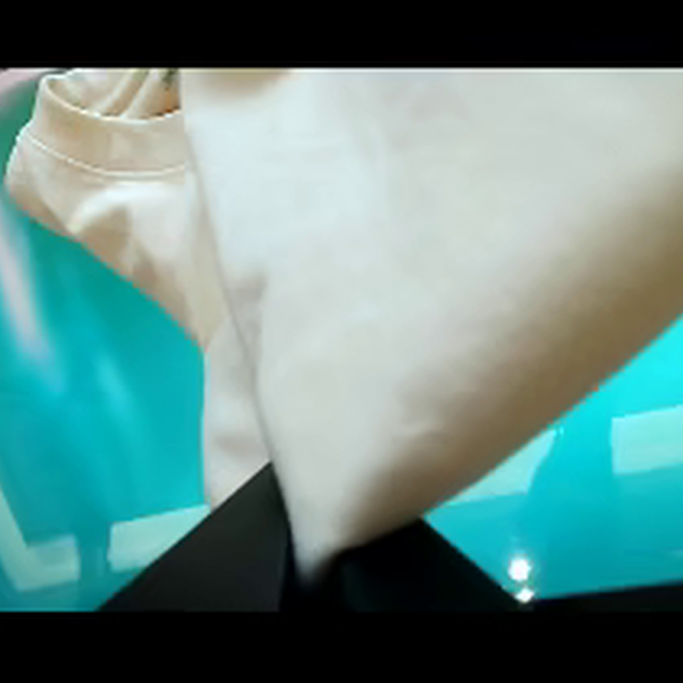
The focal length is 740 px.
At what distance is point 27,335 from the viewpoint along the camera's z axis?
1.388 ft

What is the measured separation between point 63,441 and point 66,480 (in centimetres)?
2.3

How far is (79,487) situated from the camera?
42.6 cm

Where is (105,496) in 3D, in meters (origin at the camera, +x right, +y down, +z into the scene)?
(-0.138, 0.091, 0.422)

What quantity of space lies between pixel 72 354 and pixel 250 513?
323mm

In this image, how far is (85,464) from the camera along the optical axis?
1.394 ft

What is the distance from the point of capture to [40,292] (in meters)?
0.416

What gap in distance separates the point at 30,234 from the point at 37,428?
11.4cm

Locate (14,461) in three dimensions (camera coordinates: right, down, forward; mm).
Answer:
(-198, 73, 436)

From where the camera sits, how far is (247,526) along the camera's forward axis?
121 millimetres

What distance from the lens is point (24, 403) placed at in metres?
0.431

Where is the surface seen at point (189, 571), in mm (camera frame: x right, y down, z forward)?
(-22, 34, 106)

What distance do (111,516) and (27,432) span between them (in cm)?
7.3

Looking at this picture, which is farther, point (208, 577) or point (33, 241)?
point (33, 241)

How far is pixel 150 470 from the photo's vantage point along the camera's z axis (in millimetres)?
414

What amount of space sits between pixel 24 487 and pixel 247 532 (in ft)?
1.202

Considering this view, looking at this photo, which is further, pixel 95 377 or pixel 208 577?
pixel 95 377

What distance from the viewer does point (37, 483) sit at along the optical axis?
432mm

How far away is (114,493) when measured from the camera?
1.380ft

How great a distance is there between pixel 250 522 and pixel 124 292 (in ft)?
0.992
